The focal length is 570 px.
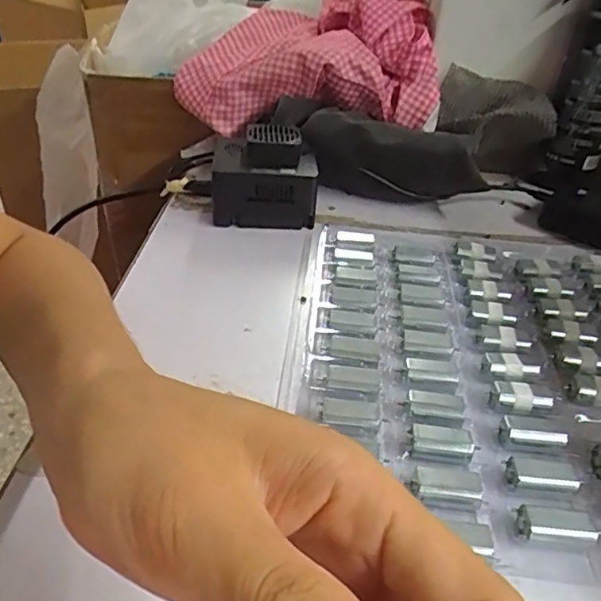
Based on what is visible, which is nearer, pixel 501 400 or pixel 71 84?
pixel 501 400

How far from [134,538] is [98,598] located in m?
0.12

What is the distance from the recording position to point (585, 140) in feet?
1.64

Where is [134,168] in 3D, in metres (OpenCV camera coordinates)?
(-0.165, -0.131, 0.562)

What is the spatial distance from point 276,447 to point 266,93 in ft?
1.43

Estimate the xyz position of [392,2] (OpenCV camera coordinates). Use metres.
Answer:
(0.082, -0.266, 0.506)

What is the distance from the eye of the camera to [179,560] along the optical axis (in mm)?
105

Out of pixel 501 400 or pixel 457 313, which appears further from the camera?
pixel 457 313

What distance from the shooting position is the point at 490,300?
1.148 ft

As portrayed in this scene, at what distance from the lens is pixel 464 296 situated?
1.163ft

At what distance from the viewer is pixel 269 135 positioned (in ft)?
1.43

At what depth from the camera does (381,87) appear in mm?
492

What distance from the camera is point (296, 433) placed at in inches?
5.01

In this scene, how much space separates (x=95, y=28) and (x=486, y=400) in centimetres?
227.8

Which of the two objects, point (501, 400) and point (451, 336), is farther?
point (451, 336)

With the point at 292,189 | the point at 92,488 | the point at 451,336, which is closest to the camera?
the point at 92,488

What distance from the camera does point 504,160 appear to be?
1.752 ft

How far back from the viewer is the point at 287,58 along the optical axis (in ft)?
1.57

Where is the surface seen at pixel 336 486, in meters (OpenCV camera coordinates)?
(0.008, 0.039, 0.118)

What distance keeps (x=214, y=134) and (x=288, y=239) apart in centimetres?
15.3

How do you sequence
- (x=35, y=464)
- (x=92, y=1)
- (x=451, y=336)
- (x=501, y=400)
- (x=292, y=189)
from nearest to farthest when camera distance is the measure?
(x=35, y=464) < (x=501, y=400) < (x=451, y=336) < (x=292, y=189) < (x=92, y=1)

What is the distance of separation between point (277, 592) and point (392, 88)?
0.48 metres

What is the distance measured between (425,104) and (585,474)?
35.9 cm
